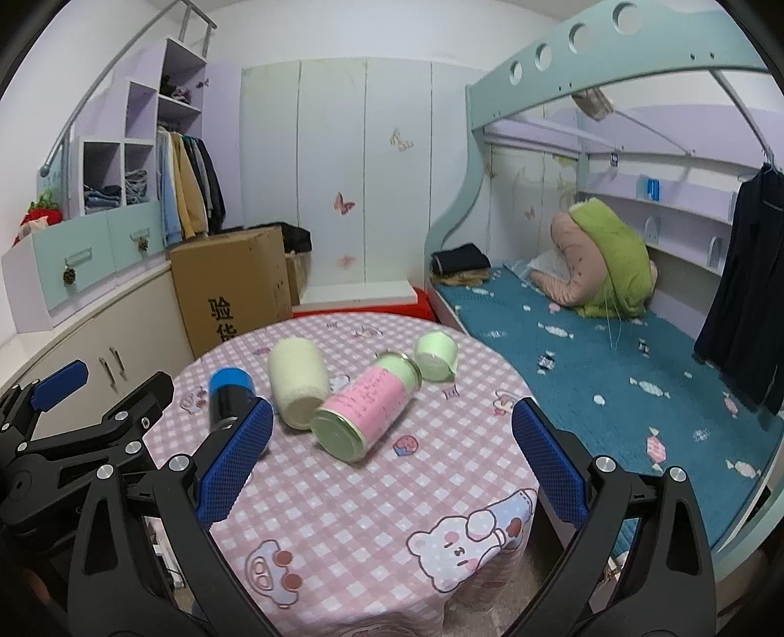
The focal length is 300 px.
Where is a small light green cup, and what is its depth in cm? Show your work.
Position in the image: (436, 350)
Opposite edges: (436, 331), (436, 381)
Apparent size = 381 - 331 = 50 px
Physical size ≈ 7.1 cm
Distance = focal length · physical size / apparent size = 300 · 7.1 / 50 = 42.6 cm
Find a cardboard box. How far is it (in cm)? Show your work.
Position in the image: (298, 264)
Opposite edges: (297, 254), (297, 305)
Apparent size = 305 - 254 = 51 px
Physical size ≈ 27.5 cm
Distance = focal length · physical size / apparent size = 300 · 27.5 / 51 = 161.8 cm
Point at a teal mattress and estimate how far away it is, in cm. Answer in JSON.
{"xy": [627, 385], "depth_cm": 75.4}
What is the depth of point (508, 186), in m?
1.725
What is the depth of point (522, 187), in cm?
173.3
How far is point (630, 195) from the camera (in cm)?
123.2
